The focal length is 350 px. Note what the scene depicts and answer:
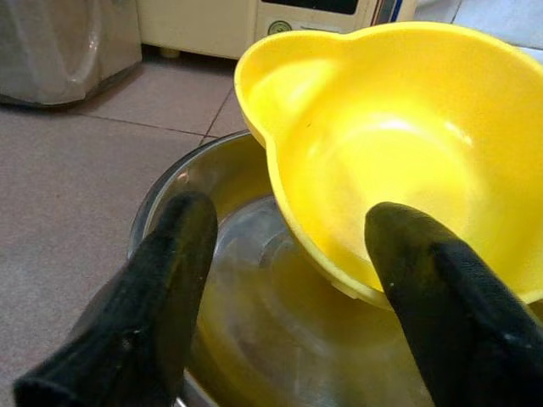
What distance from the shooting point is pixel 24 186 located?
0.568ft

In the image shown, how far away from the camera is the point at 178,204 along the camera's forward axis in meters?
0.092

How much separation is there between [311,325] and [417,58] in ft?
0.381

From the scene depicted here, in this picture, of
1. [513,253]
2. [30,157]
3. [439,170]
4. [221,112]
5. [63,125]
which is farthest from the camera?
[221,112]

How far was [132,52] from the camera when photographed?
0.263m

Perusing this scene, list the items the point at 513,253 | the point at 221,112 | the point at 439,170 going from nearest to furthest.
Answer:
the point at 513,253, the point at 439,170, the point at 221,112

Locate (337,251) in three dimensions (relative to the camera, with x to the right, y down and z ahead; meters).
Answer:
(0.025, 0.019, 0.133)

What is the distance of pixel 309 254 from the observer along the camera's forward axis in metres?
0.100

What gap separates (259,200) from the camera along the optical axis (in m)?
0.176

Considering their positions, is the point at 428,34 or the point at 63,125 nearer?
the point at 428,34

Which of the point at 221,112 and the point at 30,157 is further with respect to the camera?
the point at 221,112

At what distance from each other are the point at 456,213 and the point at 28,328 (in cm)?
16.8

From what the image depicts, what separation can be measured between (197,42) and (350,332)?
25.3 cm

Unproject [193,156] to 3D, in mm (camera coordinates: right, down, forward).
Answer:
(-38, -22, 163)

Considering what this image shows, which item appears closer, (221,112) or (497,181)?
(497,181)

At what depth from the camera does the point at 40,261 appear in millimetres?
142

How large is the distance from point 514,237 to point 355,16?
20.9 cm

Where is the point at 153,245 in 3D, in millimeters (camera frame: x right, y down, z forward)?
(-25, 9, 71)

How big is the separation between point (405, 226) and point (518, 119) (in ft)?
0.267

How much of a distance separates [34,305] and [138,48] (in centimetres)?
21.9

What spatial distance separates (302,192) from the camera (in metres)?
0.140

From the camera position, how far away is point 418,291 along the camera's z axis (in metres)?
0.075

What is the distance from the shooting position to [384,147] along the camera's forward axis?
150 mm
